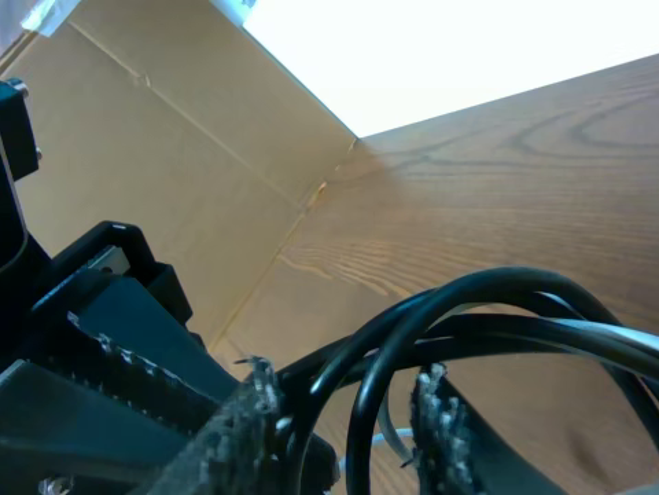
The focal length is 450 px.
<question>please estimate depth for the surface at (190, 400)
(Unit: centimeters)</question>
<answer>10.9 centimeters</answer>
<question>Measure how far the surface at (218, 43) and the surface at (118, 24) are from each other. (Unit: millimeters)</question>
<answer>184 millimeters</answer>
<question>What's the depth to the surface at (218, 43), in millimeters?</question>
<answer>902 millimeters</answer>
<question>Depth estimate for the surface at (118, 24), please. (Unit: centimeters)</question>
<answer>82.4 centimeters</answer>
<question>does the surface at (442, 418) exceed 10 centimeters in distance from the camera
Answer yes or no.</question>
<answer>no</answer>
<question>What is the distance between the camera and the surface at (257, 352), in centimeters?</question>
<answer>76.6 centimeters</answer>
